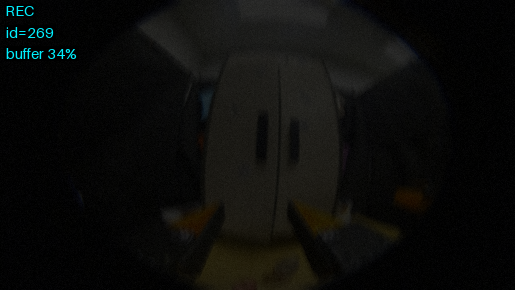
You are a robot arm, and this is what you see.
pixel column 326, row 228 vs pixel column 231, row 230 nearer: pixel column 326, row 228
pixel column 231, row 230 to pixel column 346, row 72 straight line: 91.5 inches
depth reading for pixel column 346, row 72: 49.8 inches
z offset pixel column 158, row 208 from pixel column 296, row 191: 10.0 inches
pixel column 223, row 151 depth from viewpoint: 15.2 inches
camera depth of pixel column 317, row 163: 14.8 inches
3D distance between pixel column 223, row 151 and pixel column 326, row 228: 14.1 inches
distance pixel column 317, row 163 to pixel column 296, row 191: 4.7 inches
